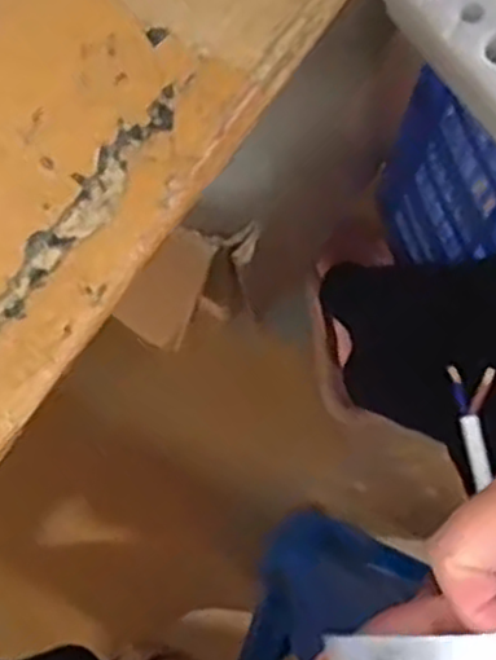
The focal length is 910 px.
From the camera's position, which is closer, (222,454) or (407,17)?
(407,17)

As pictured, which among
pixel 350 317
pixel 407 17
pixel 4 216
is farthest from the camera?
pixel 350 317

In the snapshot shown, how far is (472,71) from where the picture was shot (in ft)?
2.07

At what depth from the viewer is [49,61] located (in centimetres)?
26.3

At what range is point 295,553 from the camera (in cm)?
85.8

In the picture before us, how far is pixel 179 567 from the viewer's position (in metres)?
0.97

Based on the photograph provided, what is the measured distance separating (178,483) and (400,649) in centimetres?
69.4

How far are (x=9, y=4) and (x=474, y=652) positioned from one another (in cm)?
24.2

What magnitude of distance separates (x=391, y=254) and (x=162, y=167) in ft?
2.61

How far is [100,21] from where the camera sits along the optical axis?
0.870 ft

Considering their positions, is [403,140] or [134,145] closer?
[134,145]

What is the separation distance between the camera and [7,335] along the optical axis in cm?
23.9

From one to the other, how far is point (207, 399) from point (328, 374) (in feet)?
0.45

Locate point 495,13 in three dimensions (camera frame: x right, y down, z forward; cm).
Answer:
(17.2, -22.0, 63.8)

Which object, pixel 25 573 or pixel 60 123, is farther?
pixel 25 573

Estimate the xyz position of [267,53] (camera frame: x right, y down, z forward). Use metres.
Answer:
(0.006, -0.080, 0.262)

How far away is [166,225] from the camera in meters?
0.25

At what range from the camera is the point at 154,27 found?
26.4 centimetres

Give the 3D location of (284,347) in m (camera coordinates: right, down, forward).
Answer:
(0.039, 0.019, 0.993)

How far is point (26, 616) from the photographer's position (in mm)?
957

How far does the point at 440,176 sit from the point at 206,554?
460 mm

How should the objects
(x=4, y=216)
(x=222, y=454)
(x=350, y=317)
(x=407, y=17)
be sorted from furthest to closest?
(x=222, y=454)
(x=350, y=317)
(x=407, y=17)
(x=4, y=216)

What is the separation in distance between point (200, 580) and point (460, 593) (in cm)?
72.5
